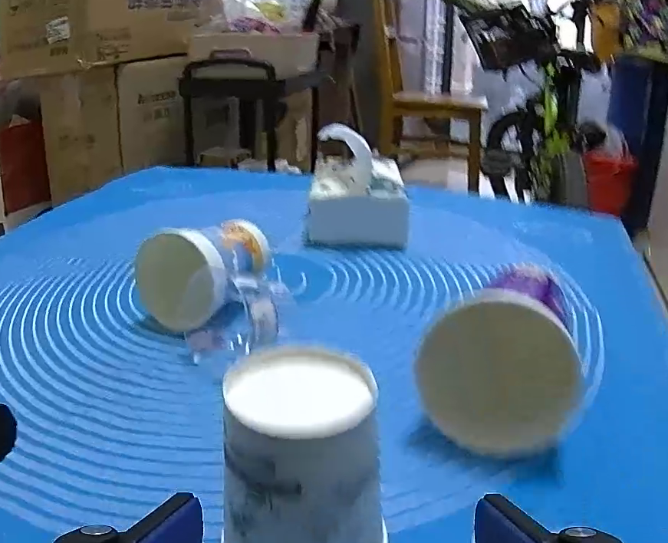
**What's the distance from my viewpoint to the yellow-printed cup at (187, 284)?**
About 367 mm from the camera.

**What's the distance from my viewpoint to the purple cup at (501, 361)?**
About 255 mm from the camera.

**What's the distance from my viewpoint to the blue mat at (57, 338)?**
About 373 mm from the camera.

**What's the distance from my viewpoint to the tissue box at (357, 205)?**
About 515 mm from the camera.

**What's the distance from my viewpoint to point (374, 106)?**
About 2137 mm from the camera.

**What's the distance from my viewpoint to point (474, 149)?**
About 2016 mm from the camera.

